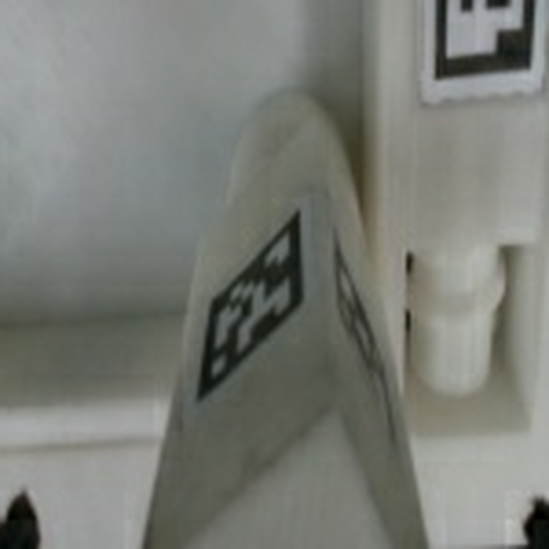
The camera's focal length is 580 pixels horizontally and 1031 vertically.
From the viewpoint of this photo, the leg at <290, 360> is 0.08 m away.
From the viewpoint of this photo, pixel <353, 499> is 0.07 m away.
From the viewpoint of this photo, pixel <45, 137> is 0.15 m away.
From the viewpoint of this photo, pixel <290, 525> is 0.07 m away.
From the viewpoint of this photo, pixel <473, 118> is 0.12 m away.
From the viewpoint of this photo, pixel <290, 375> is 0.08 m away.
